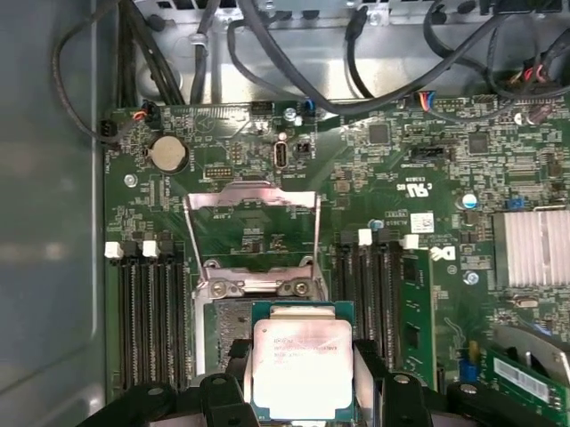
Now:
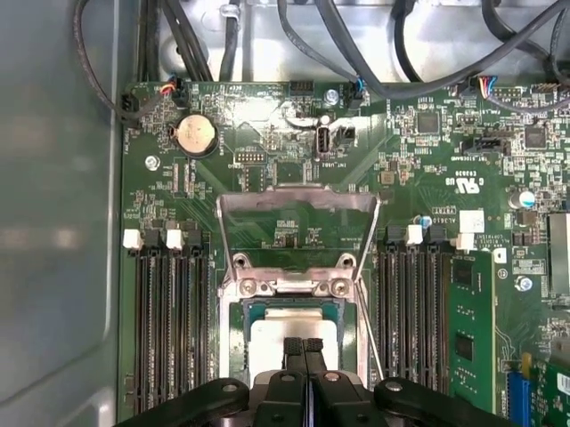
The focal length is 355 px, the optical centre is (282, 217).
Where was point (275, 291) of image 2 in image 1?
[244, 292]
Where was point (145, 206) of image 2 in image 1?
[126, 220]
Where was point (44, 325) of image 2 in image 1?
[33, 327]
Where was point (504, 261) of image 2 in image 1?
[453, 257]
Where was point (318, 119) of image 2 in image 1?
[277, 135]
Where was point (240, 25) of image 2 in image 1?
[208, 51]
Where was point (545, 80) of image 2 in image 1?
[485, 91]
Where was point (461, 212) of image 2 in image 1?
[412, 214]
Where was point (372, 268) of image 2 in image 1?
[332, 268]
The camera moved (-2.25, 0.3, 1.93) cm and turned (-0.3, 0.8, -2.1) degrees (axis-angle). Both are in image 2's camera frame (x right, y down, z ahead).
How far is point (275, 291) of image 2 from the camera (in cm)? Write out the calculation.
In image 1: (244, 292)
Lens distortion: small
Without the rotation = (244, 292) rotated by (0.3, -0.8, 2.1) degrees = (236, 289)
Parallax in x = 236 - 275 = -39 px
Pixels from centre = 236 - 282 = -46 px
Depth = (focal length · move right - pixels from centre · move ahead) / parallax = (355 · (-2.25) - (-46) · 1.93) / (-39) = (-798.75 - (-88.78)) / (-39) = -709.97 / (-39) = 18.2 cm
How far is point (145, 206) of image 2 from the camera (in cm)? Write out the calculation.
In image 1: (126, 220)
Lens distortion: small
Without the rotation = (126, 220) rotated by (0.3, -0.8, 2.1) degrees = (120, 212)
Parallax in x = 120 - 145 = -25 px
Pixels from centre = 120 - 282 = -162 px
Depth = (focal length · move right - pixels from centre · move ahead) / parallax = (355 · (-2.25) - (-162) · 1.93) / (-25) = (-798.75 - (-312.66)) / (-25) = -486.09 / (-25) = 19.4 cm
